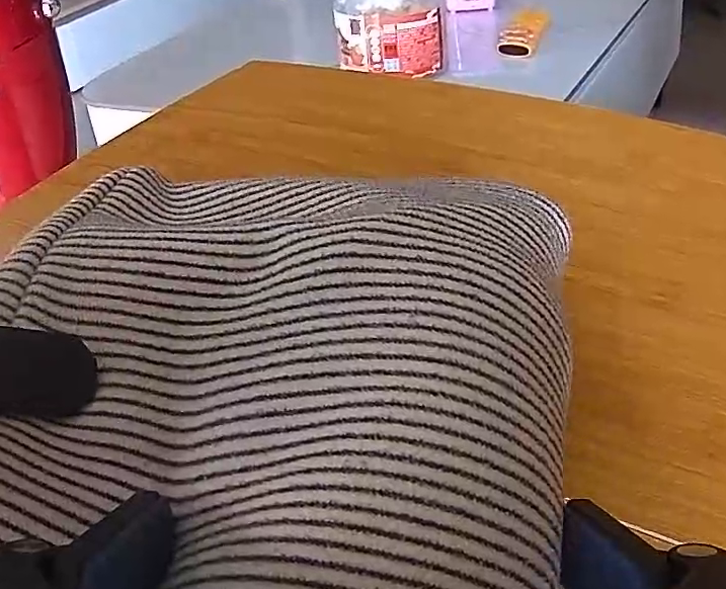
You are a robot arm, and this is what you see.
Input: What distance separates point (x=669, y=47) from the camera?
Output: By my estimate, point (x=669, y=47) is 52.6 in from the camera.
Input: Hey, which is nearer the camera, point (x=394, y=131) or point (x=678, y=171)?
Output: Between point (x=394, y=131) and point (x=678, y=171), the one closer to the camera is point (x=678, y=171).
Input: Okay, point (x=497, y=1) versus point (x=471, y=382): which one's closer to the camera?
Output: Between point (x=471, y=382) and point (x=497, y=1), the nearer to the camera turns out to be point (x=471, y=382).
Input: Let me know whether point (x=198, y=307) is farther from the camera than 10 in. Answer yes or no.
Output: no
